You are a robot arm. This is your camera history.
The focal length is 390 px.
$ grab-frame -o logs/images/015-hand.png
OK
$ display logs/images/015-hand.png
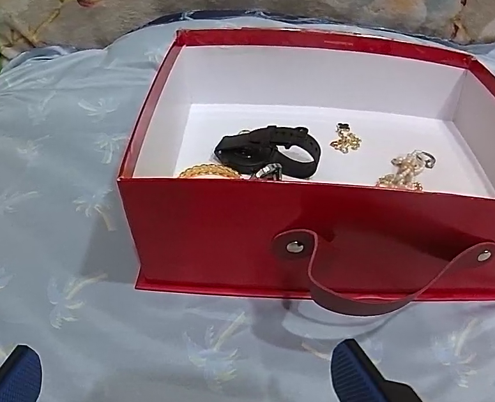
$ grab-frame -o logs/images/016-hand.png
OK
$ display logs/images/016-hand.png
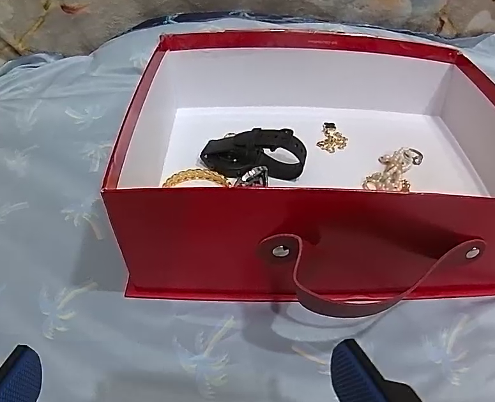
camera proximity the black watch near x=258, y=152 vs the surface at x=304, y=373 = surface at x=304, y=373
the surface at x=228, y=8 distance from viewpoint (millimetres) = 519
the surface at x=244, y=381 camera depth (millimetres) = 211
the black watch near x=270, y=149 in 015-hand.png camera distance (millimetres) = 333
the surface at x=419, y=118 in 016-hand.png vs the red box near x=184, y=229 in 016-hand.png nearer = red box near x=184, y=229 in 016-hand.png
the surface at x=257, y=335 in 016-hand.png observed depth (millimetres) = 234
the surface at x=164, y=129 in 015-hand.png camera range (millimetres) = 308
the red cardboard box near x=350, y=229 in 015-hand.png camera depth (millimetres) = 213
